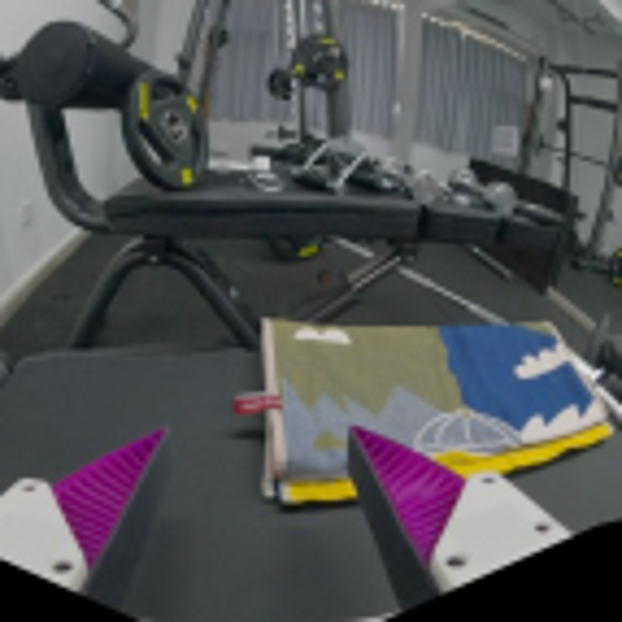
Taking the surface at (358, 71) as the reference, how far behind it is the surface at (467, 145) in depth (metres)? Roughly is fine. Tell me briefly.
Around 0.7 metres deeper.
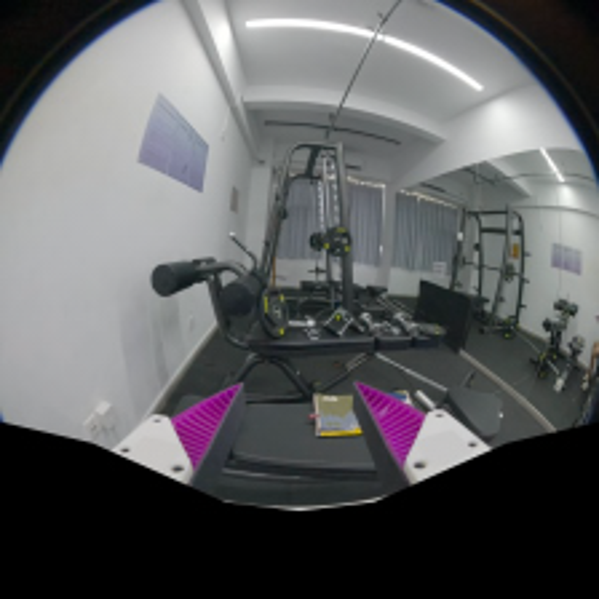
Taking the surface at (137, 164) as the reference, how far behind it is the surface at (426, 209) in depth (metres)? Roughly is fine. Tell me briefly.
Around 4.1 metres deeper.
